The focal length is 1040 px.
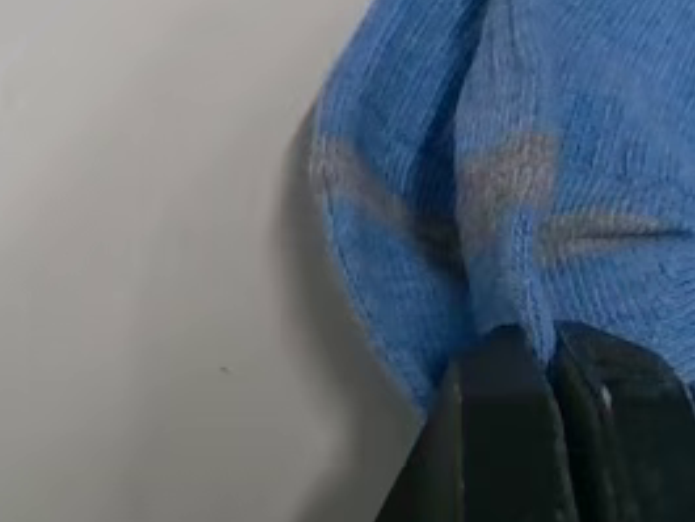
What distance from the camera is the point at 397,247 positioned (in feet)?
0.357

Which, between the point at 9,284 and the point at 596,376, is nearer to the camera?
the point at 596,376

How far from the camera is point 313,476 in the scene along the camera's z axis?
113 mm

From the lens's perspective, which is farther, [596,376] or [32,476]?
[32,476]

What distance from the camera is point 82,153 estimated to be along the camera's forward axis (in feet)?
0.427

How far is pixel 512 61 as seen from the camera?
115 mm

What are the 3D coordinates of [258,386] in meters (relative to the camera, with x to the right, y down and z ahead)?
(-0.010, 0.014, 0.118)

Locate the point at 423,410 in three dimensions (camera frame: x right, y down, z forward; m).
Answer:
(0.008, 0.015, 0.104)

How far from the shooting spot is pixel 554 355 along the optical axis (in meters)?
0.084

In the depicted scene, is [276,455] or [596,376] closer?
[596,376]

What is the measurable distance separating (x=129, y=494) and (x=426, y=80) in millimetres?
55

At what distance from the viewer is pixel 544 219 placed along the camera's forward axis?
10.6 centimetres

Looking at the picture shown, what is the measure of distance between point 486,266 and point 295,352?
2.8 centimetres

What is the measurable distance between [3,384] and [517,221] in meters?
0.058

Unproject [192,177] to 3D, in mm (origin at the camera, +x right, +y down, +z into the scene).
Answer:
(-19, -10, 129)

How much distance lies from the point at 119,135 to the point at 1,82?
17 millimetres

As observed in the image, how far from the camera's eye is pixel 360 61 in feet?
0.388

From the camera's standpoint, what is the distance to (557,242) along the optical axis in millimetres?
106

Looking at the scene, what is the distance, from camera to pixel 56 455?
0.113 m

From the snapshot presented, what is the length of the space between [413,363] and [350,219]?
1.7 cm

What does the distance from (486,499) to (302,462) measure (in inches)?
1.98
